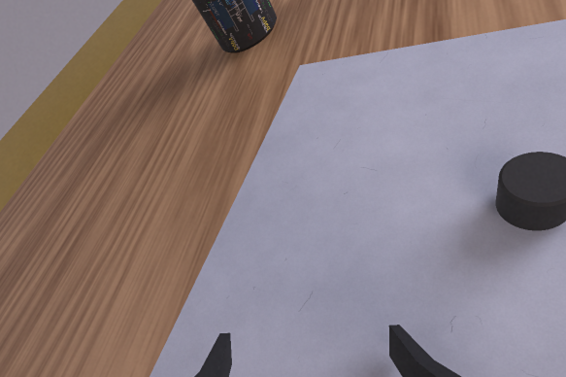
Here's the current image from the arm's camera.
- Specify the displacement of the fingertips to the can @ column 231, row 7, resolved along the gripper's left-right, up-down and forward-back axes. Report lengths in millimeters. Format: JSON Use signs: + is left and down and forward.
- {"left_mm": 61, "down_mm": -242, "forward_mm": 214}
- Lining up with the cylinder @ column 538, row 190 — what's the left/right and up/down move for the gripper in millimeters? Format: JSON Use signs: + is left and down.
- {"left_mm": -92, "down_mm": -65}
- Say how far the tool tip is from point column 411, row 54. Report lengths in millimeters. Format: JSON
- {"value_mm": 220}
